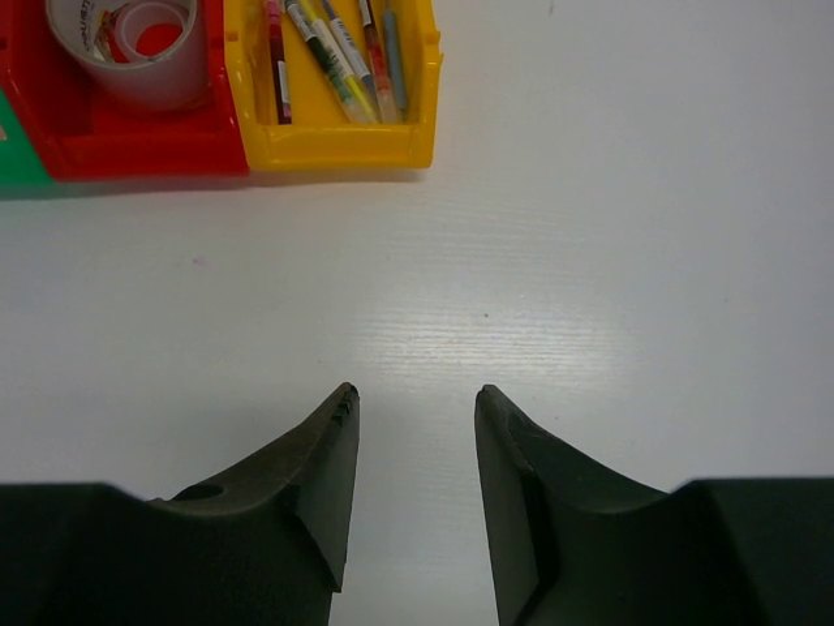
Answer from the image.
(1) Is the target, the red container at (85, 137), left or right of where the fingers are?
Solution: left
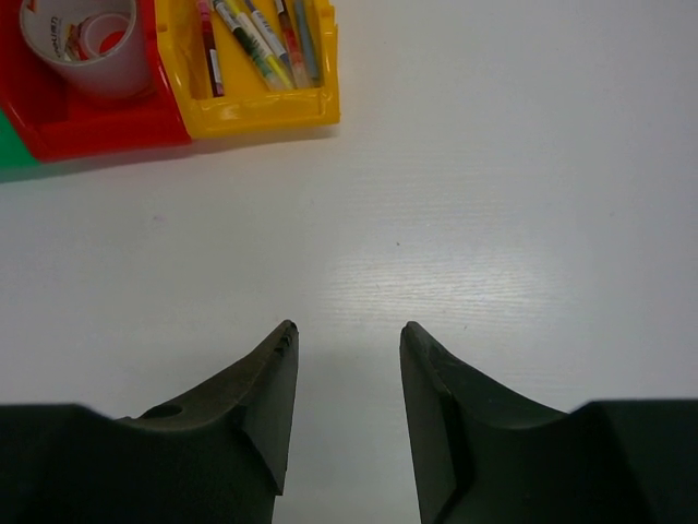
(2) Is the target, the red container at (61, 126), left or right of where the fingers are?
Solution: left
